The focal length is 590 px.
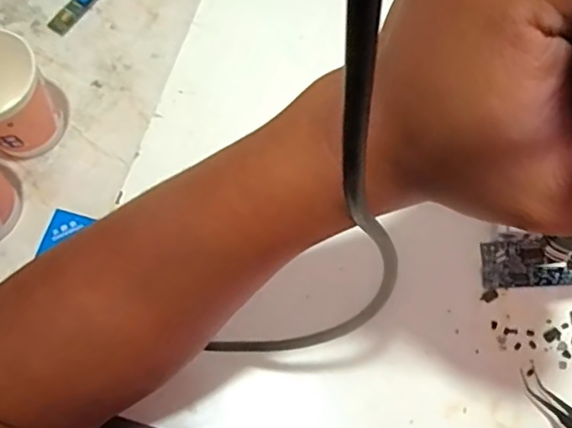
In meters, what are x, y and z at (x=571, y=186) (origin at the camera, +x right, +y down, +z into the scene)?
(0.067, -0.006, 0.136)

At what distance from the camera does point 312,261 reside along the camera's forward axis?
0.394 meters

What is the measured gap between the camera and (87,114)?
466 mm

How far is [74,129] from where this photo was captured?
0.463 metres

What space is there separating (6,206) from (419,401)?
0.312 metres

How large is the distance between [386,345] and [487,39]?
27.4 cm

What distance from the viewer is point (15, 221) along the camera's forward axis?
43.7 centimetres

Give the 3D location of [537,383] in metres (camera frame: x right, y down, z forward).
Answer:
(0.162, 0.109, 0.365)

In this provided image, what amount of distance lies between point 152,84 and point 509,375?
340mm

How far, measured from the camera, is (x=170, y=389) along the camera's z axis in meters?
0.371

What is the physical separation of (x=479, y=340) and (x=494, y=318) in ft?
0.062

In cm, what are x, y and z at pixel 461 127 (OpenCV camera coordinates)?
(4.5, -2.1, 14.9)

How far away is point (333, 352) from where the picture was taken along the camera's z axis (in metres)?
0.381

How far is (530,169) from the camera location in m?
0.141

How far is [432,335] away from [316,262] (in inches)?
3.58

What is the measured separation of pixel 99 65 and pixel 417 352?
0.330 m

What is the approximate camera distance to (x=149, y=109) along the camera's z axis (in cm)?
46.3

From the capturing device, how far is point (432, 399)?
1.204 feet
